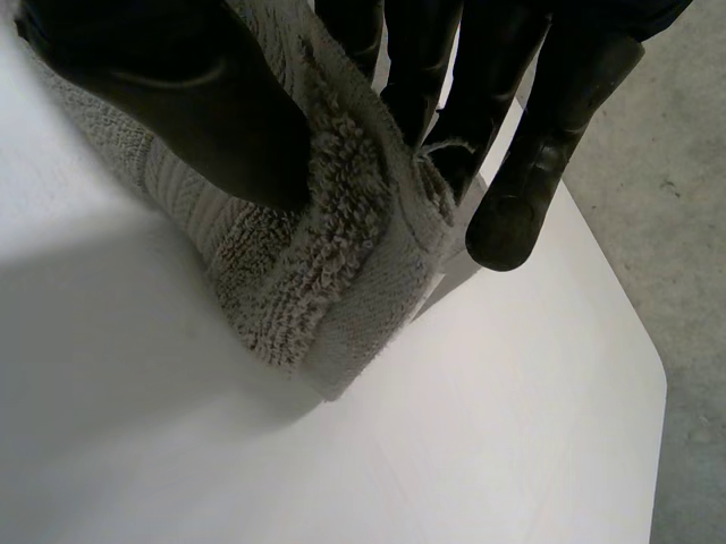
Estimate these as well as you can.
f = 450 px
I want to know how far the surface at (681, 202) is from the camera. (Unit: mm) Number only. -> 563
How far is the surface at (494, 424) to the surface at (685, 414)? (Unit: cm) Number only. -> 53.4
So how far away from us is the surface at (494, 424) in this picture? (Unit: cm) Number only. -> 27.3
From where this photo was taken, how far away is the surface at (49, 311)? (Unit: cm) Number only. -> 13.1
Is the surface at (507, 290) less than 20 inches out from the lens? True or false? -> true
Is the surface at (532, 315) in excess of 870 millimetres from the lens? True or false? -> false
